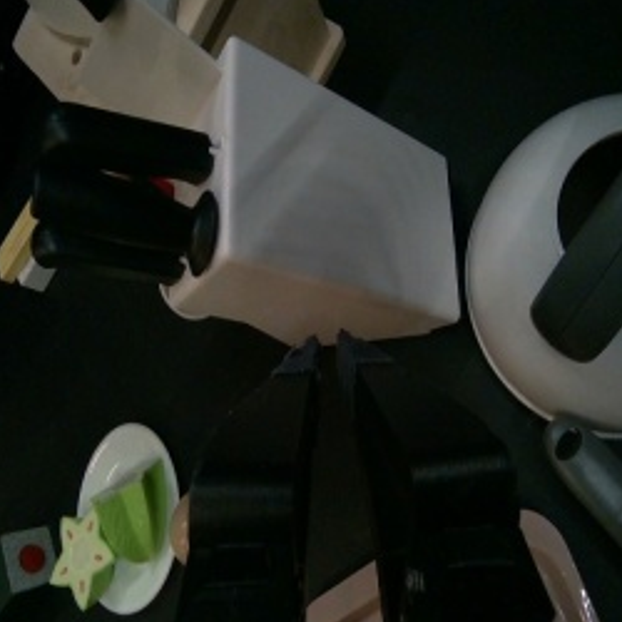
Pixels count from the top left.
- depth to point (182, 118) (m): 0.166
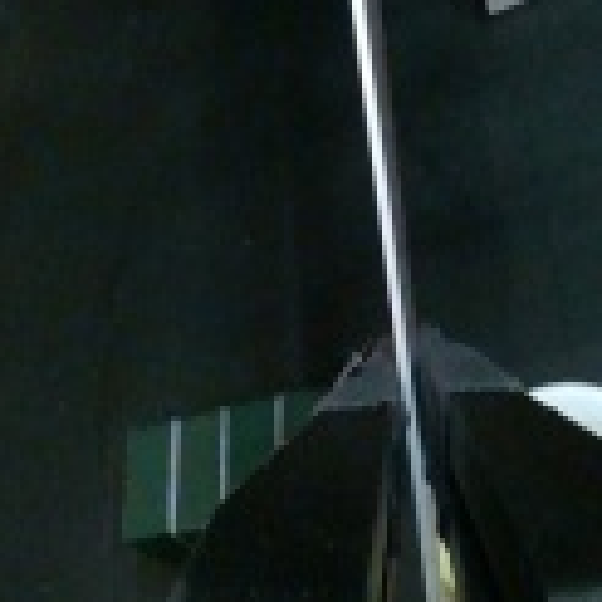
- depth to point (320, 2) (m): 0.423
